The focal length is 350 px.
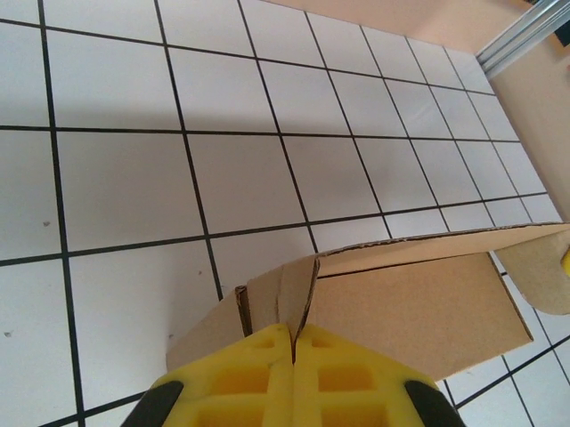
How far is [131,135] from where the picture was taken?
291 millimetres

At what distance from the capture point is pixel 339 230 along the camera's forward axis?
35.2cm

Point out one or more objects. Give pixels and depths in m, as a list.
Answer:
- box [419, 307]: 0.157 m

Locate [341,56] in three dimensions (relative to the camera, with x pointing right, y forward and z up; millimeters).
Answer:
(78, 469, 213)

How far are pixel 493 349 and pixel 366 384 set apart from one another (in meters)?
0.131

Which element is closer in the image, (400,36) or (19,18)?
(19,18)

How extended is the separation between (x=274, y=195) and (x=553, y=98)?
0.580 metres

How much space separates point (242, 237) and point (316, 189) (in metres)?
0.101

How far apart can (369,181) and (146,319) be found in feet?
0.890

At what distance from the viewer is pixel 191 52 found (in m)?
0.354

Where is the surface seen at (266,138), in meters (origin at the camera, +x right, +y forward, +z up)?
(-0.017, 0.355, 0.078)

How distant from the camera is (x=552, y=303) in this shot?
0.567 ft

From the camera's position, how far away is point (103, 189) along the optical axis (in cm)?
26.4

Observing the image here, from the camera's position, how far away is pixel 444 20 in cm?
56.2

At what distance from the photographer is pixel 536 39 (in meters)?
0.613

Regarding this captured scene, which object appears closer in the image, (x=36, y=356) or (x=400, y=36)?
(x=36, y=356)

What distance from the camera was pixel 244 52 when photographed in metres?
0.389

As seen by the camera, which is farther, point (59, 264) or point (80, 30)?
point (80, 30)
